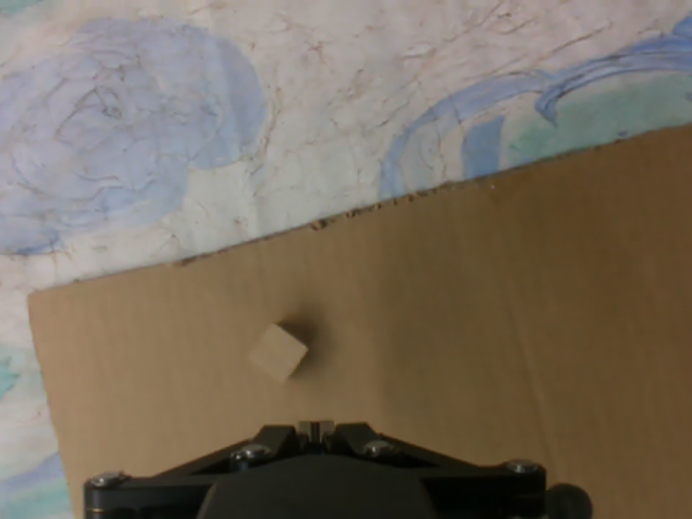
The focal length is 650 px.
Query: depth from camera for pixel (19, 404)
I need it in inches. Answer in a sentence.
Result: I'd say 12.6 inches.
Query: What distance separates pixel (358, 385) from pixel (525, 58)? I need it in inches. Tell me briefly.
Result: ~6.9 inches
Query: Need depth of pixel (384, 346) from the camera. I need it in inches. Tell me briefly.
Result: About 12.3 inches from the camera.
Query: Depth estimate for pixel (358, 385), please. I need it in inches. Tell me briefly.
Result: Maybe 12.3 inches.
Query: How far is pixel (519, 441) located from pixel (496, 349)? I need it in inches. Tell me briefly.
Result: approx 1.7 inches
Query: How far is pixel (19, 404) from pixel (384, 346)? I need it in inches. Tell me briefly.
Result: approx 7.2 inches
